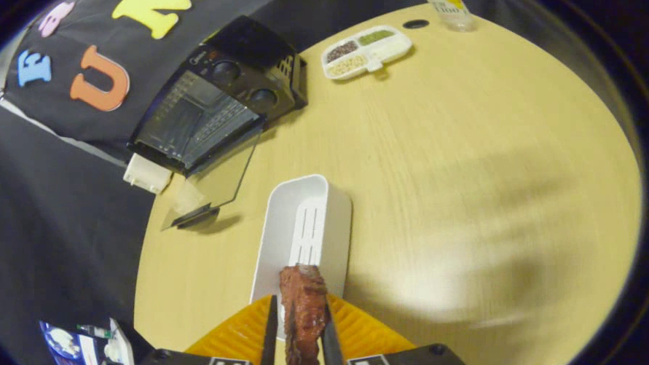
How far is the toaster oven seen at <218, 110> from where the picture was taken? Roughly is fine. Reply in plain English.
The depth is 51 centimeters.
Point <375, 256> nearer to the lens than point <454, 95>?
Yep.
Distance from camera: which is greater, point <163, 345> or the white tray seen at <334, 208>? Reply in plain English.
Point <163, 345> lies farther out.
How much distance separates the camera from point <320, 124>? Roughly is fine. Reply in plain English.
Somewhere near 33 centimeters.
How far off is the white tray seen at <334, 208> from the toaster oven seen at <218, 110>? Roughly is fine. Reply in plain English.
The distance is about 47 centimeters.
